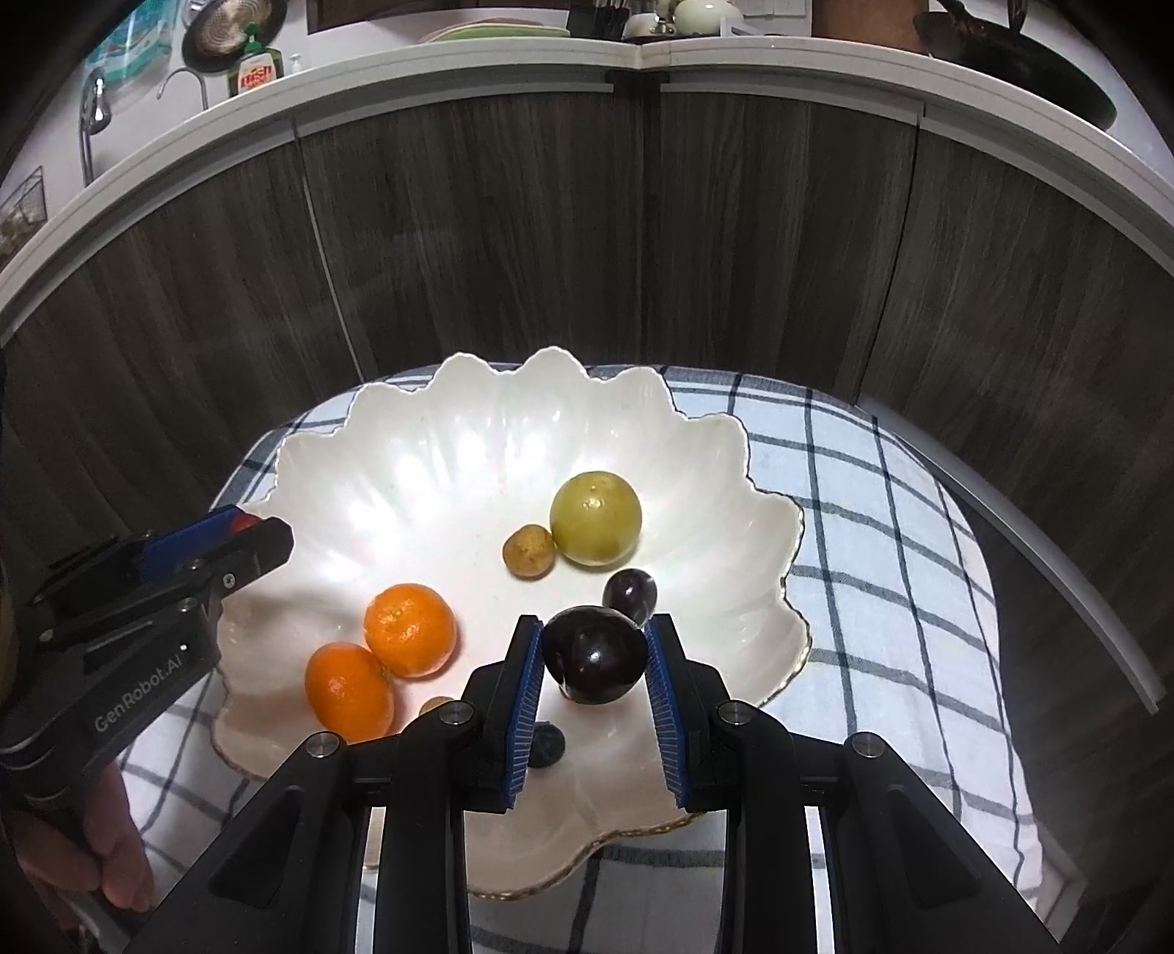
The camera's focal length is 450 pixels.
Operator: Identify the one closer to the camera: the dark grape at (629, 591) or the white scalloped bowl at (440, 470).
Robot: The dark grape
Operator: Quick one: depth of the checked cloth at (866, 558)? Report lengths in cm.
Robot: 23cm
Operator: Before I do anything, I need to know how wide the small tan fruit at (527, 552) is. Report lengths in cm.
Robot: 3cm
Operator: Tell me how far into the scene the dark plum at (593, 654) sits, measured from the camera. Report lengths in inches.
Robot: 4in
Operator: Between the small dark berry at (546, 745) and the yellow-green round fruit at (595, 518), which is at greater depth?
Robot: The yellow-green round fruit
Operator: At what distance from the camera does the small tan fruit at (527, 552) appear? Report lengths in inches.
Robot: 9in
